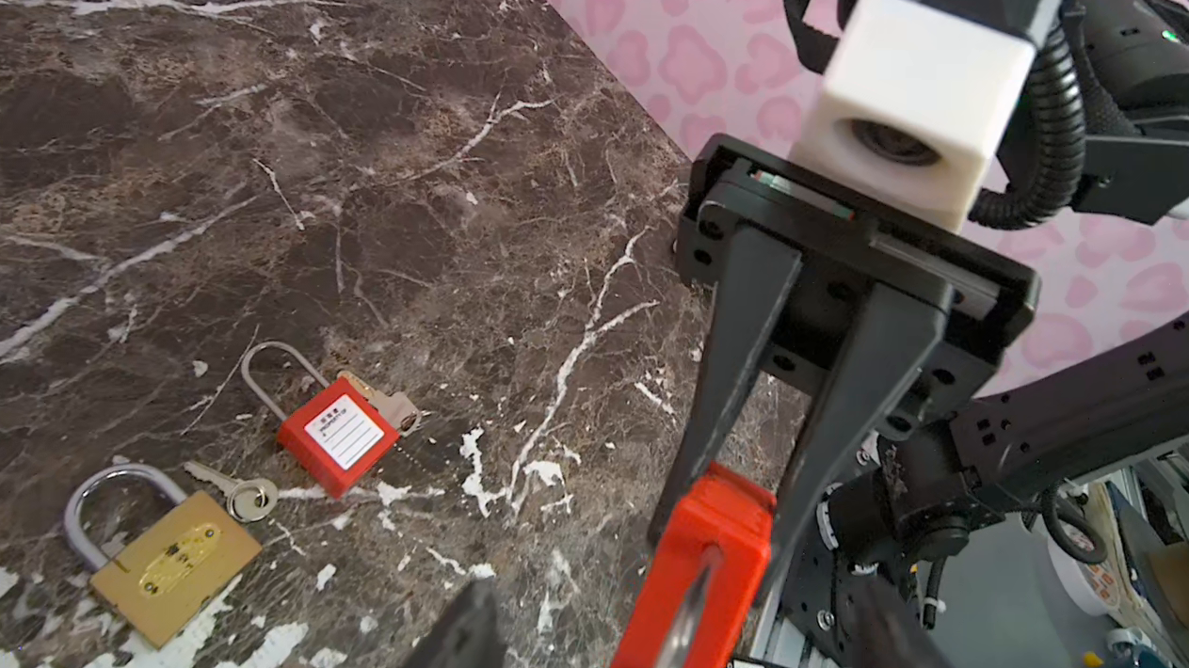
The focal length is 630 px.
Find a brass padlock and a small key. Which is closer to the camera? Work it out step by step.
Brass padlock: pixel (178, 564), depth ≈ 27.1 cm
Small key: pixel (252, 498), depth ≈ 31.3 cm
Comparison: 27.1 < 31.3
Answer: brass padlock
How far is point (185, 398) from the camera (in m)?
0.319
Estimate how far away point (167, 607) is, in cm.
26.3
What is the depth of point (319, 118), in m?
0.457
